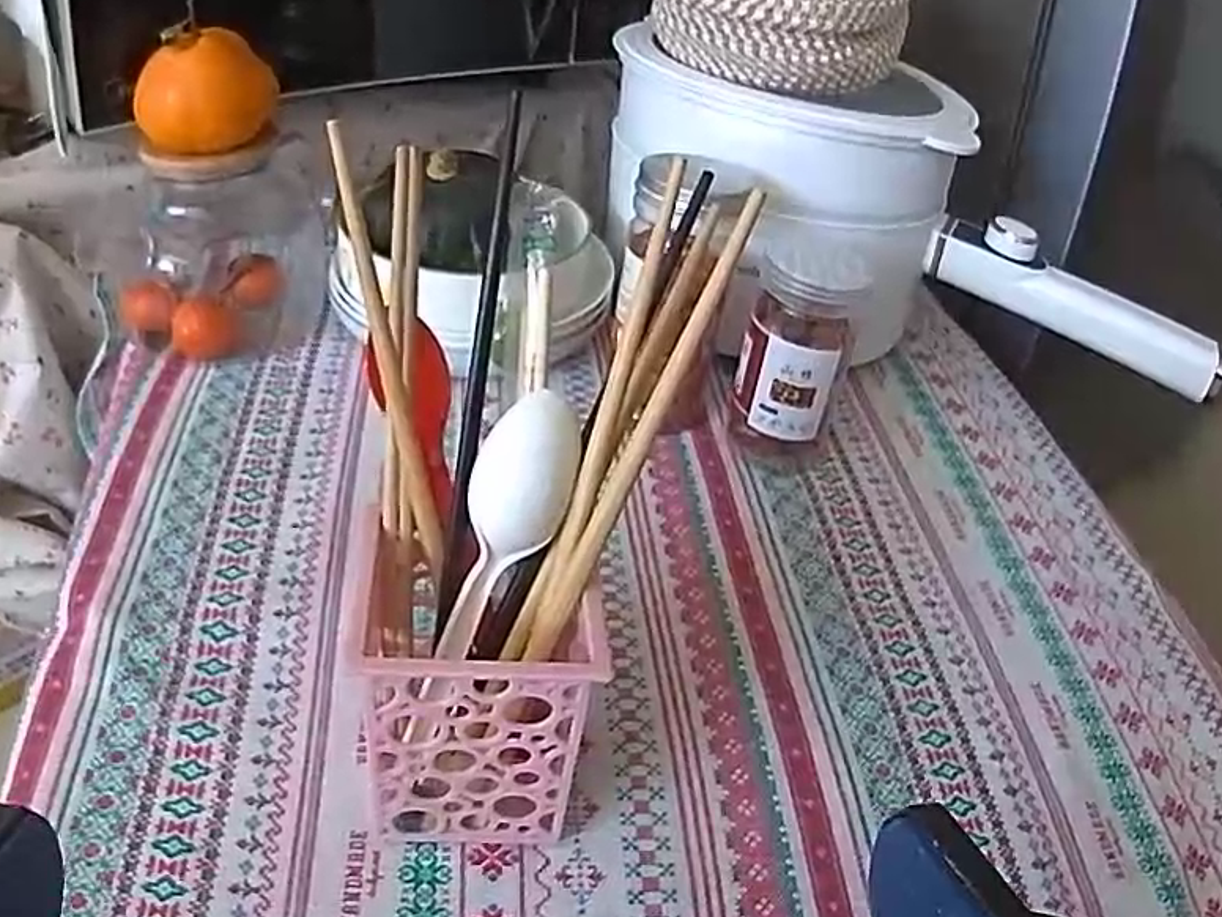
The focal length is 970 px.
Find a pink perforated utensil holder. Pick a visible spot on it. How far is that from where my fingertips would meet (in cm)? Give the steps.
Where the fingertips would meet: pixel (470, 788), depth ≈ 13.1 cm
Pink perforated utensil holder: pixel (470, 749), depth ≈ 30.2 cm
Forward = object depth - fingertip depth = 30.2 - 13.1 = 17.1 cm
Right of the fingertips ≈ -0.1 cm
Down from the fingertips ≈ 3.3 cm
Distance = √(forward² + right² + down²) = √(17.1² + (-0.1)² + 3.3²) = 17.4 cm
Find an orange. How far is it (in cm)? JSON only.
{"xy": [199, 328], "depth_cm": 54.7}
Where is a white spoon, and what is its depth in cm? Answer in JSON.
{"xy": [522, 478], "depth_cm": 29.5}
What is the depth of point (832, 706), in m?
0.39
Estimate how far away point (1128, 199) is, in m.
0.62
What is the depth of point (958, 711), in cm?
38.9
